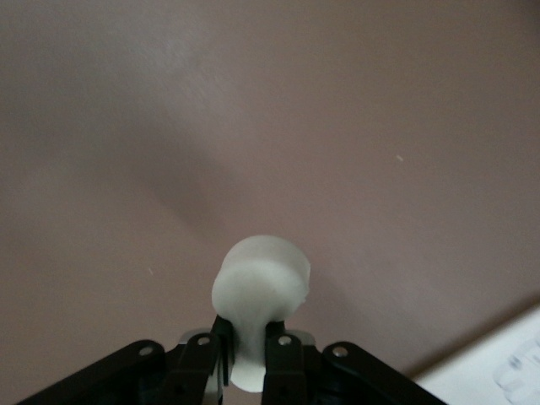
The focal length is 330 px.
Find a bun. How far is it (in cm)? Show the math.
Position in the image: (260, 283)
Opposite edges: (212, 289), (277, 321)
Size in pixels = sqrt((277 - 212)^2 + (321 - 289)^2) = 72 px
Physical size: about 3.0 cm
Distance from the camera = focal length * physical size / size in pixels = 330 * 3.0 / 72 = 13.8 cm
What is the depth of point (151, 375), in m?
0.107
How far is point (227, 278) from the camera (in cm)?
13.4
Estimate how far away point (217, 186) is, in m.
0.287
